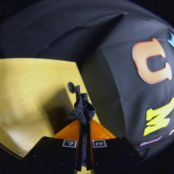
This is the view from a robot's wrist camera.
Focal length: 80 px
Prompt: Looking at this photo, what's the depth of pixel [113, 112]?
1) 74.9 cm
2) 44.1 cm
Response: 2) 44.1 cm

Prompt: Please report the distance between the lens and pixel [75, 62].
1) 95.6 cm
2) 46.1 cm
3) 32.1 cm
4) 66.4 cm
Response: 2) 46.1 cm

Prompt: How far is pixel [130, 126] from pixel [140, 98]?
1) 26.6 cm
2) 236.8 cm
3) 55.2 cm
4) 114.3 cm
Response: 1) 26.6 cm

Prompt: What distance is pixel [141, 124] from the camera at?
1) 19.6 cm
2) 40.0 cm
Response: 2) 40.0 cm

